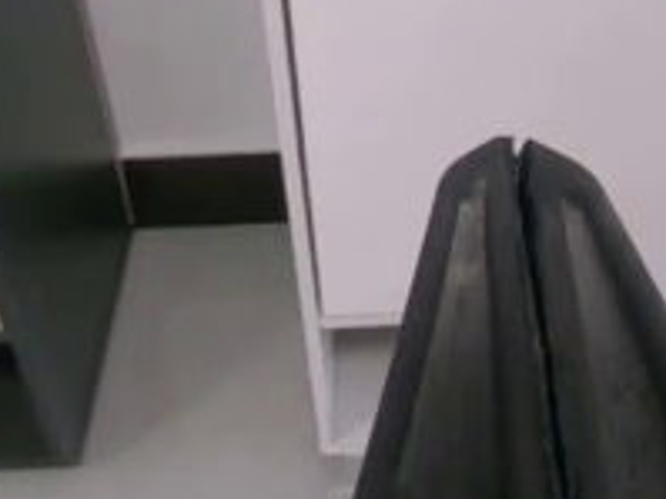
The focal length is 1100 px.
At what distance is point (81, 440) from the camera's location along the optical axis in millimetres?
747

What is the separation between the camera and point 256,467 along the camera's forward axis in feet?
2.421

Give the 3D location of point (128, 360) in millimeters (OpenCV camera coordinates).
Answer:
(-146, 81, 813)

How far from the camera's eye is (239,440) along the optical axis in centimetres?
75.4

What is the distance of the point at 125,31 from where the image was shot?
0.818m

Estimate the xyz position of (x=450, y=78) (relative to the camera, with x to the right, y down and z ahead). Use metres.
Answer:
(0.059, -0.084, 0.533)

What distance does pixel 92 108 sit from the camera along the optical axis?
2.701 feet

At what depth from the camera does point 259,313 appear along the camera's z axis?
838 millimetres

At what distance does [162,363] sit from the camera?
2.647 feet

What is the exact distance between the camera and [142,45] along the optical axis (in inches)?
32.52

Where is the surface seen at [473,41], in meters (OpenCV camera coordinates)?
(0.069, -0.099, 0.518)

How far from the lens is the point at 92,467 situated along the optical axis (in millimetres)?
746
